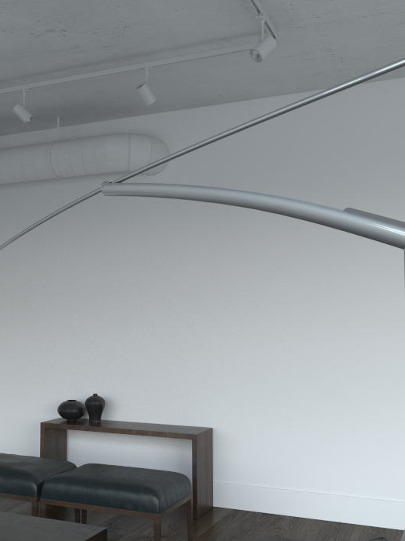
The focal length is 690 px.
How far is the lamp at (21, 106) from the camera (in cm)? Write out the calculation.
Opposite edges: (22, 90), (30, 120)
Actual span ~ 23.2 cm
Span in pixels = sqrt((30 - 22)**2 + (120 - 90)**2) = 31 px
Depth = focal length * actual span / span in pixels = 690 * 23.2 / 31 = 516.4 cm
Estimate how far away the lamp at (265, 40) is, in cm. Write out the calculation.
Opposite edges: (264, 17), (253, 60)
Actual span ~ 24.3 cm
Span in pixels = sqrt((264 - 253)**2 + (60 - 17)**2) = 44 px
Depth = focal length * actual span / span in pixels = 690 * 24.3 / 44 = 381.1 cm
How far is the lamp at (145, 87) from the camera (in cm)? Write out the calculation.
Opposite edges: (144, 69), (153, 103)
Actual span ~ 23.8 cm
Span in pixels = sqrt((153 - 144)**2 + (103 - 69)**2) = 35 px
Depth = focal length * actual span / span in pixels = 690 * 23.8 / 35 = 469.2 cm
